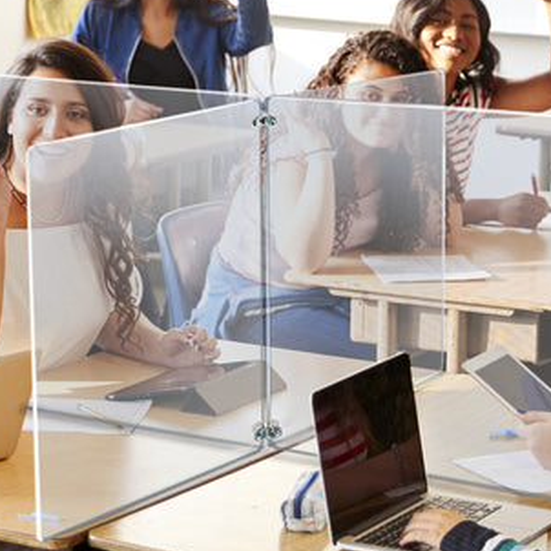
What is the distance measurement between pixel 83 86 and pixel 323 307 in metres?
0.54

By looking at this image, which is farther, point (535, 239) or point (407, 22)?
point (407, 22)

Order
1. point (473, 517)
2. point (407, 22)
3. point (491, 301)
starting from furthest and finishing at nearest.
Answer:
point (407, 22) → point (491, 301) → point (473, 517)

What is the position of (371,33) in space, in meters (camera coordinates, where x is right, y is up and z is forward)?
(0.19, 0.49, 3.37)

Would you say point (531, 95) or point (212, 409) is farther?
point (531, 95)

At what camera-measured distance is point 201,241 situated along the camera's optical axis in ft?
8.30

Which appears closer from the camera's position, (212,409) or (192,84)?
(212,409)

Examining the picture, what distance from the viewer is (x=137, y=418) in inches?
97.3

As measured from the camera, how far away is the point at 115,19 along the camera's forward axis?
4.53 metres

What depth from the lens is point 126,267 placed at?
241 cm

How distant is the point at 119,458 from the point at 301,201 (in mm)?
574

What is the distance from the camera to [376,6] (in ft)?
25.4

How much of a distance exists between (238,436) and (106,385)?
306mm

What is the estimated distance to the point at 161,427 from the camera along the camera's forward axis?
8.18ft

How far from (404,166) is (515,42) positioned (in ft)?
15.3

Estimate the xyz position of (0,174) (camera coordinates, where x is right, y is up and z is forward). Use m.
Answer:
(-0.45, 0.17, 2.65)

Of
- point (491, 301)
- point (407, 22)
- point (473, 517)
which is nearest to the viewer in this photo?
point (473, 517)

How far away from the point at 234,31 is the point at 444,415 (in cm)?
218

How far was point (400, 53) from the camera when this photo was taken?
3.36 m

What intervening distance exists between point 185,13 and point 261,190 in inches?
79.9

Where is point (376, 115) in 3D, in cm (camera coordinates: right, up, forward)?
(17, 27, 275)

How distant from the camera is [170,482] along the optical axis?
2.43m

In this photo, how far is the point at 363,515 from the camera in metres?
2.21
